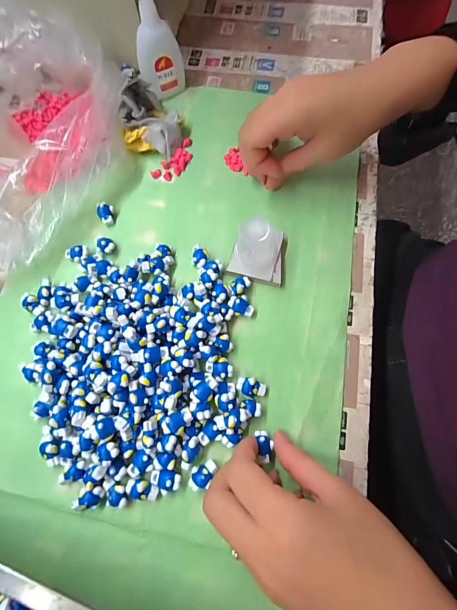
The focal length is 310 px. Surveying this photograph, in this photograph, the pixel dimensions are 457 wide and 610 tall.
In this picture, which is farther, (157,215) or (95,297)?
(157,215)

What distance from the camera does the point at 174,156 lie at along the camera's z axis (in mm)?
314

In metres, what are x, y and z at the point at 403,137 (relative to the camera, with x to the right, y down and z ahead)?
(0.159, -0.152, 0.282)

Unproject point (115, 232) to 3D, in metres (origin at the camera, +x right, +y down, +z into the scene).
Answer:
(-0.107, -0.069, 0.294)

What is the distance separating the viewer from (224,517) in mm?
174

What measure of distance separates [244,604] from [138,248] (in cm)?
27.6

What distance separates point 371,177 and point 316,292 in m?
0.134

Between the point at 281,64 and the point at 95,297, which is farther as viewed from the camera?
the point at 281,64

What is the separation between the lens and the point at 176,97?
34.4 cm

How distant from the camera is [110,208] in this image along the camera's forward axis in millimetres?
295

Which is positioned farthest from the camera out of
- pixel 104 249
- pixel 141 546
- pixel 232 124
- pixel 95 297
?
pixel 232 124

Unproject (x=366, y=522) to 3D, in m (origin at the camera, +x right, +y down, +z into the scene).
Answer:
(0.073, 0.115, 0.164)

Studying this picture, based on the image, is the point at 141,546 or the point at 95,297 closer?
the point at 141,546

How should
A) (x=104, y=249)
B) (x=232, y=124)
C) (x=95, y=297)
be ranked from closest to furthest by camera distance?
(x=95, y=297) < (x=104, y=249) < (x=232, y=124)

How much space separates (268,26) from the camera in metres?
0.372

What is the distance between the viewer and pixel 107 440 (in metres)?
0.216

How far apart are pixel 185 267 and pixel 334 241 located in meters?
0.136

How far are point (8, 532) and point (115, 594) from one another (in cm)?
8.7

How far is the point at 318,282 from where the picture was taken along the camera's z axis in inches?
10.36

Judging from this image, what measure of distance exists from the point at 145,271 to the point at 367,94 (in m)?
0.213

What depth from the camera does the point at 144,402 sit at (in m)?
0.219

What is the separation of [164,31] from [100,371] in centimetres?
32.3

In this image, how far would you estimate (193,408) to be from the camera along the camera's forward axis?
0.731 ft
